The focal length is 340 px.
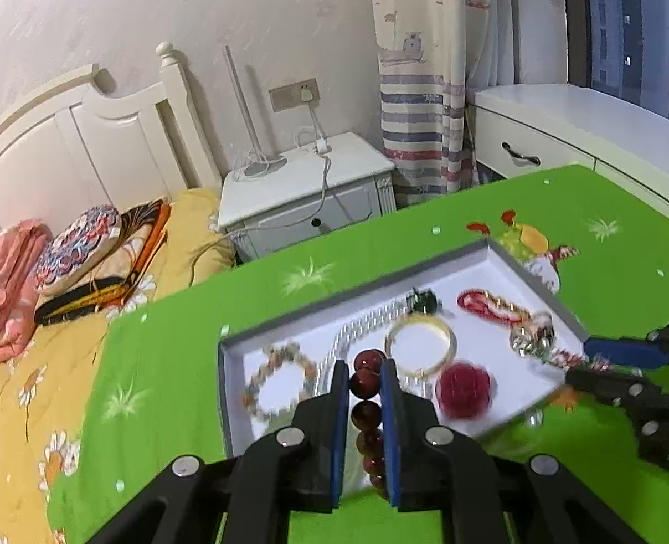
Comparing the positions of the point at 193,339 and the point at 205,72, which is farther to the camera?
the point at 205,72

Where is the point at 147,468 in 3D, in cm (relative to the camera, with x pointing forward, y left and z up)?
(24.5, 17.9, -17.7)

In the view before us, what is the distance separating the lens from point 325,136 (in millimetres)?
1240

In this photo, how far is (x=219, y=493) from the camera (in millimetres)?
67

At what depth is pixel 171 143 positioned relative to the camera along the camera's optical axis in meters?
1.082

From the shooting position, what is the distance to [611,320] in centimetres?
24.4

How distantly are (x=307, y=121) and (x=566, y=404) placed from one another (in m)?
1.224

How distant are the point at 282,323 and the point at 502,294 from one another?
8.36 inches

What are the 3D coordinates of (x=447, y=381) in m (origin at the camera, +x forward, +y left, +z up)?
(0.232, -0.082, -0.080)

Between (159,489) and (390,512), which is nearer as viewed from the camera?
(159,489)

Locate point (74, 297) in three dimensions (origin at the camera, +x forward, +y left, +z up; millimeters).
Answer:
(758, 738, -59)

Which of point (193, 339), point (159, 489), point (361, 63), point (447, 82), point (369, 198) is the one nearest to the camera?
point (159, 489)

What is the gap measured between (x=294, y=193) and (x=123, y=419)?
2.463ft

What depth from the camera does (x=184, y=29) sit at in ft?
2.847

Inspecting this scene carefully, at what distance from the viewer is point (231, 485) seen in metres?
0.069

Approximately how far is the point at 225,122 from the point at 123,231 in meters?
0.526

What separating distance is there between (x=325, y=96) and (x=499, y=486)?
1.298 metres

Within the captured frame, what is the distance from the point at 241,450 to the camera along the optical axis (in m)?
0.232

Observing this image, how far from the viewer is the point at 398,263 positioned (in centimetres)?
37.5

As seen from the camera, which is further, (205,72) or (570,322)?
(205,72)

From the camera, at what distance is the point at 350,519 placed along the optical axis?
190 millimetres

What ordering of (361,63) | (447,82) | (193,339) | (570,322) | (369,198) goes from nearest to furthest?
(570,322)
(193,339)
(447,82)
(369,198)
(361,63)

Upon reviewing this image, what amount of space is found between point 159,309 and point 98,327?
1.605ft
